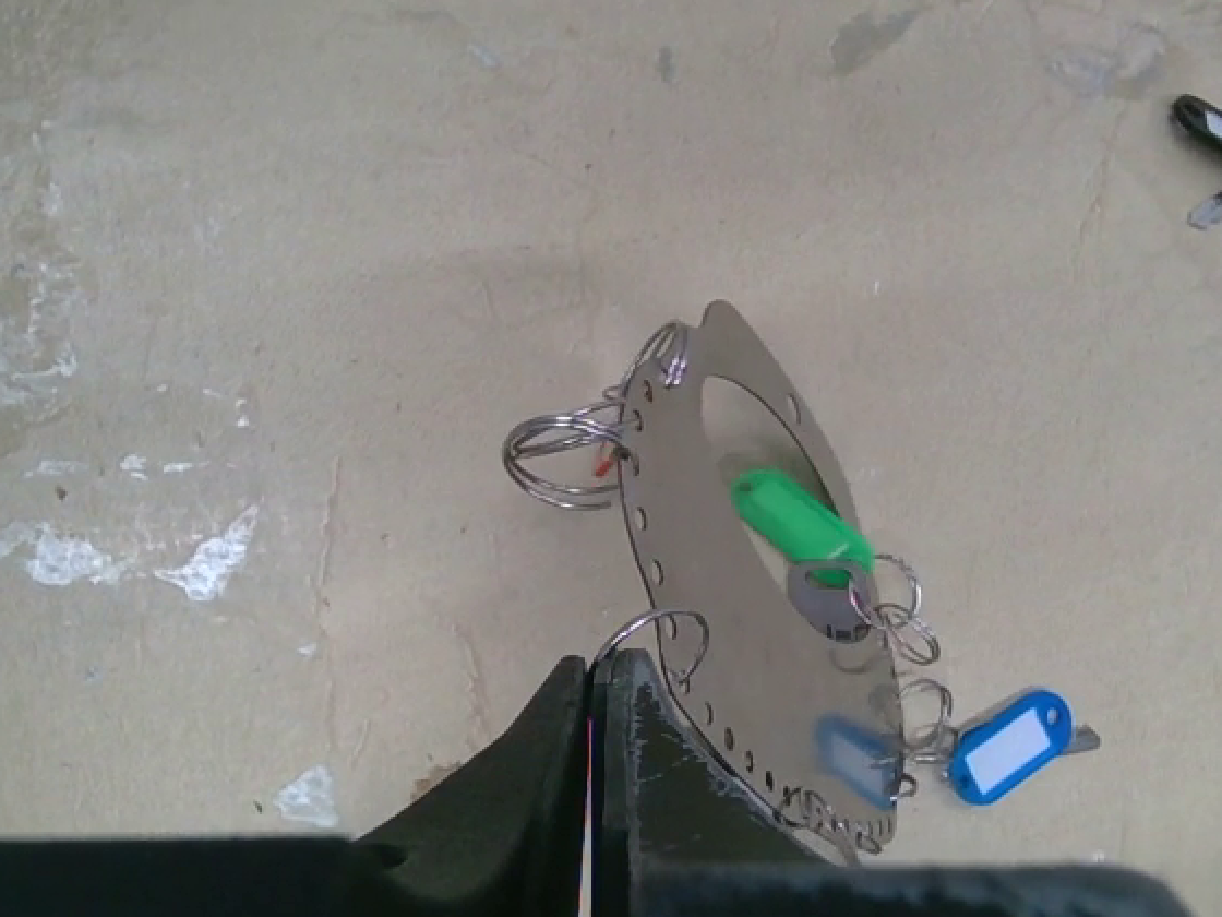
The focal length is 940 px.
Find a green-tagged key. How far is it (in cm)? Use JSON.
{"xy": [788, 516], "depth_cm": 27.3}
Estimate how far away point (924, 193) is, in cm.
29.3
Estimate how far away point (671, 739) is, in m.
0.105
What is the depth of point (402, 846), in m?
0.073
